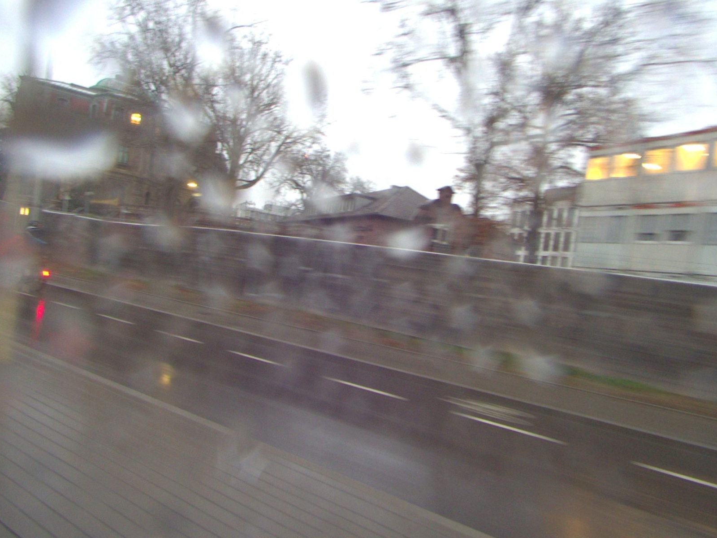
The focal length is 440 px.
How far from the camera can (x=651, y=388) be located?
869 cm

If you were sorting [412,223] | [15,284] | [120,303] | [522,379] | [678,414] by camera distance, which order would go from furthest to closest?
[412,223]
[120,303]
[522,379]
[678,414]
[15,284]

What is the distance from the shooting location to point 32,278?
11.9 metres

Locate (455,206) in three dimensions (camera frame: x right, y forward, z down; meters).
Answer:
(8.95, 41.84, -5.62)

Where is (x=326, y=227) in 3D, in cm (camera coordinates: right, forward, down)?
(-347, 4819, -431)

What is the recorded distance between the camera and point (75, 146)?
195 feet

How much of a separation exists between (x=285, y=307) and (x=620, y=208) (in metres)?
16.3

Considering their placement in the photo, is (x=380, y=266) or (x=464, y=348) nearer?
(x=464, y=348)

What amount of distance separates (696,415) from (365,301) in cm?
705

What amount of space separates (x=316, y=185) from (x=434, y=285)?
4978 centimetres

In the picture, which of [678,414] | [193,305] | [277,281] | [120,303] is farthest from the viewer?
[277,281]

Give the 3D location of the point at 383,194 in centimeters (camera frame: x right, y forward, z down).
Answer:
(264, 4833, -776)

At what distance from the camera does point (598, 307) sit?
368 inches

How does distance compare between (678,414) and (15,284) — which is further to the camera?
(678,414)

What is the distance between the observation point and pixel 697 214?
1821 centimetres

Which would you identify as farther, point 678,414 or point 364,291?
point 364,291

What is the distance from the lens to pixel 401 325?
1135 cm

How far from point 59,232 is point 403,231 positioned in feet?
90.9

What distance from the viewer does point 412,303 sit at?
11.2m

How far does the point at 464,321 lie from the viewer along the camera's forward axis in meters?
10.6

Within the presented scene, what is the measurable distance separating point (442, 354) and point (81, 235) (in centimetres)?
1630

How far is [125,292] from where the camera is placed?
1330cm

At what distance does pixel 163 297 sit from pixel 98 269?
6.30m
